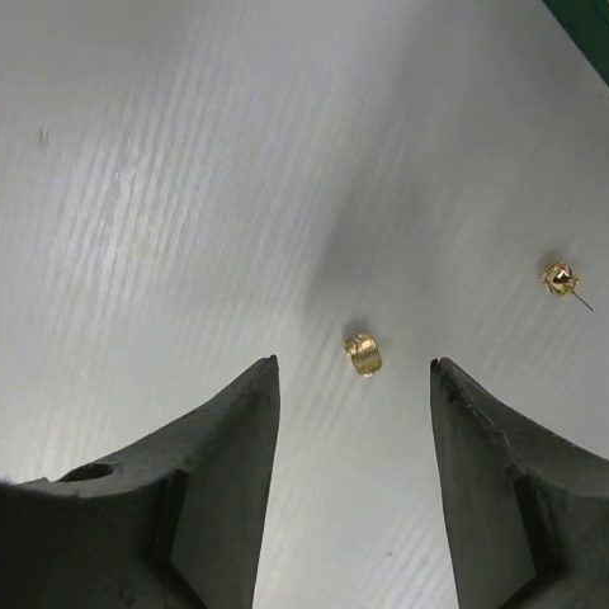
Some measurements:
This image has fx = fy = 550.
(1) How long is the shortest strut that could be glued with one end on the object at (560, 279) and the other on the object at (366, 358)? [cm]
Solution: 5.6
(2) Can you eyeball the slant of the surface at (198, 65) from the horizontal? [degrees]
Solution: 0
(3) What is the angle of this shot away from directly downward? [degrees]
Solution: 22
